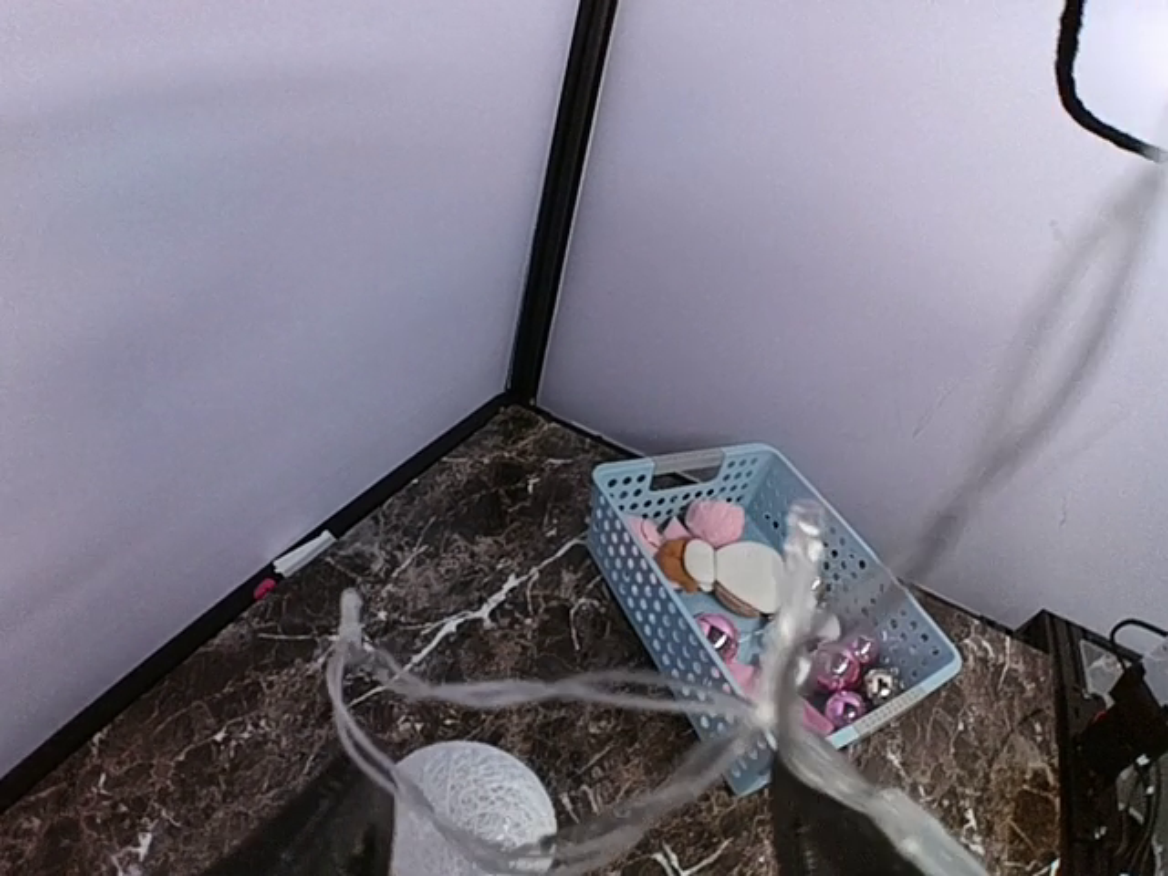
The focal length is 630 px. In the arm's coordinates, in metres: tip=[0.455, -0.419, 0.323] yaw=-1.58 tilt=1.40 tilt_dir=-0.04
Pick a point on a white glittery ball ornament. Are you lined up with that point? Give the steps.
White glittery ball ornament: pixel (484, 789)
Where the gripper would land if lowered straight down: below the image
Error right in the image ≈ -0.009 m
Error up in the image ≈ 0.127 m
Image right, in the arm's axes = (cos(yaw), sin(yaw)) = (cos(-1.58), sin(-1.58)) = (-0.009, -1.000)
Image up, in the arm's axes = (-sin(yaw), cos(yaw)) = (1.000, -0.009)
Move = error right × image right + error up × image up = -0.009 × (-0.009, -1.000) + 0.127 × (1.000, -0.009) = (0.127, 0.008) m
Target = tip + move = (0.455, -0.419) + (0.127, 0.008) = (0.582, -0.411) m
Length of the move = √(0.127² + 0.008²) = 0.127 m
Lined up (within 0.02 m)? 0.127 ≥ 0.02, so no
